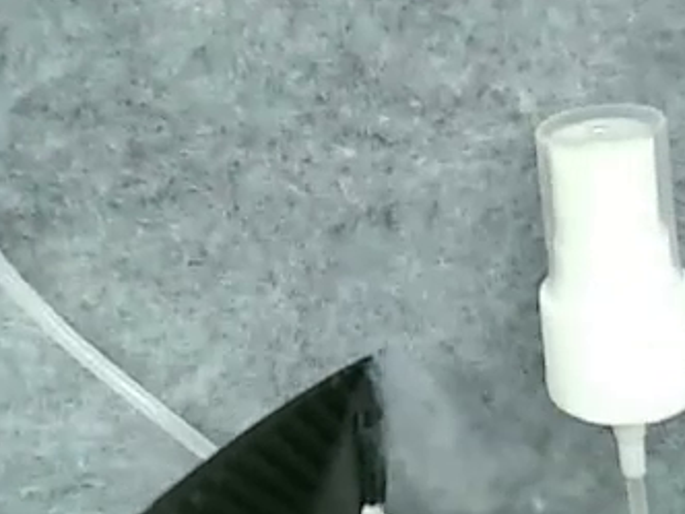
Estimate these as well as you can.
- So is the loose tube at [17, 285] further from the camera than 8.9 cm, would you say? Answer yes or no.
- Yes
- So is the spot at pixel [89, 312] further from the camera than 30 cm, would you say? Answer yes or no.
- No
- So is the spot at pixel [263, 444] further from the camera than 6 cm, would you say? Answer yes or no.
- Yes
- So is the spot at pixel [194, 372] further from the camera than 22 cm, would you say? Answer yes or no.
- No
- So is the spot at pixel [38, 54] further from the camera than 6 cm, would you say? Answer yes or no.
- Yes
